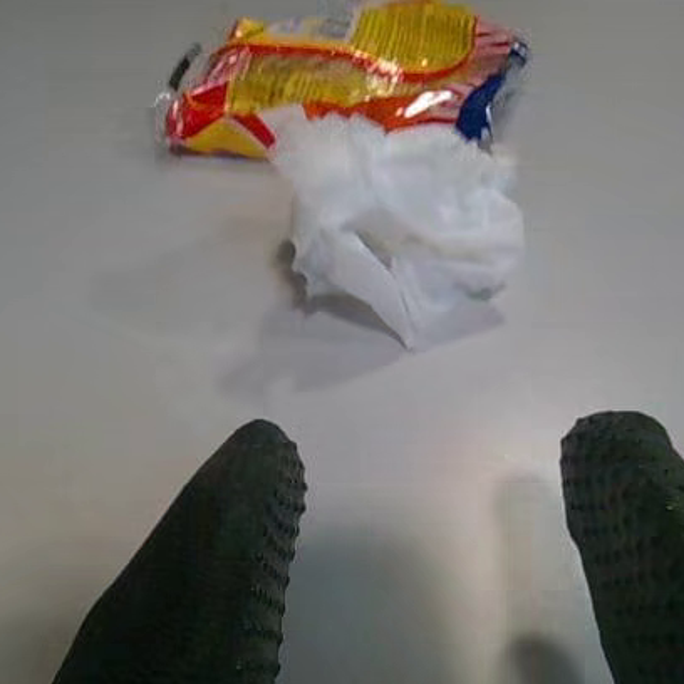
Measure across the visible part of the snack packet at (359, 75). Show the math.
Real span ≈ 13.0 cm
Endpoints: (168, 89), (524, 63)
Span in the image = sqrt((524 - 168)^2 + (89 - 63)^2) = 357 px
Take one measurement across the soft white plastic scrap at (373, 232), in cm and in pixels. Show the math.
Real span ≈ 5.6 cm
Endpoints: (292, 232), (522, 232)
Span in the image = 522 - 292 = 230 px
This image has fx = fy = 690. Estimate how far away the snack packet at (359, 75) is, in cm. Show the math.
Depth = focal length * real span / span in the image = 690 * 13.0 / 357 = 25.1 cm
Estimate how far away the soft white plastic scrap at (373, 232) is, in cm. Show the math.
Depth = focal length * real span / span in the image = 690 * 5.6 / 230 = 16.8 cm
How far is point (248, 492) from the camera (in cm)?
7.9
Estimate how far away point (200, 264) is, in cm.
19.4
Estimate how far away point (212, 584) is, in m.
0.067
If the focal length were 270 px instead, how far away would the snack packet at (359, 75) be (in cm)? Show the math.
Depth = focal length * real span / span in the image = 270 * 13.0 / 357 = 9.8 cm
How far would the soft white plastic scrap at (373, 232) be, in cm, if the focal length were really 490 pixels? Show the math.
Depth = focal length * real span / span in the image = 490 * 5.6 / 230 = 11.9 cm
